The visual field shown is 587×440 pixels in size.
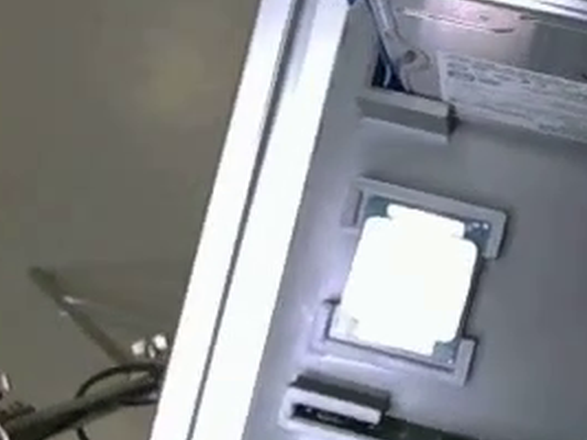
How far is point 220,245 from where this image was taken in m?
0.34

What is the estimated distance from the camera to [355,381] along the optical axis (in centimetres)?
31.9

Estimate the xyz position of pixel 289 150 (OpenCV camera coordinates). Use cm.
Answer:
(-0.1, -2.7, 34.0)

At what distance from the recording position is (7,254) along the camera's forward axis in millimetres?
1294

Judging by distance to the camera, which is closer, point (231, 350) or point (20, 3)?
point (231, 350)

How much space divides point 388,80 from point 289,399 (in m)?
0.12

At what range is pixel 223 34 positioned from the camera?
125.0 cm

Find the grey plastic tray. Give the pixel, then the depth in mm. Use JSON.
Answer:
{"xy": [566, 350], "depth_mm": 305}

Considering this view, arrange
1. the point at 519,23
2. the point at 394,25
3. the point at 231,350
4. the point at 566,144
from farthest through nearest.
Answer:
the point at 231,350, the point at 566,144, the point at 394,25, the point at 519,23

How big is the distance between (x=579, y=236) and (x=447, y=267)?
5.1 cm

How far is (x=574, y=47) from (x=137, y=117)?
1.12 metres

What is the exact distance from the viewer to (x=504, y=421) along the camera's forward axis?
1.011 ft

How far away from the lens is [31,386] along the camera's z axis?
4.173 feet

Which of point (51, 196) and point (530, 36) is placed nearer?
point (530, 36)

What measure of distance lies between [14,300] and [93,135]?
26.3 cm

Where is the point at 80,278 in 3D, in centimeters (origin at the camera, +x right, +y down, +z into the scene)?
(-30.0, 8.4, 126.8)

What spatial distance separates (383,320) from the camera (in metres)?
0.31

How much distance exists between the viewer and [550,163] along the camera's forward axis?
311 mm
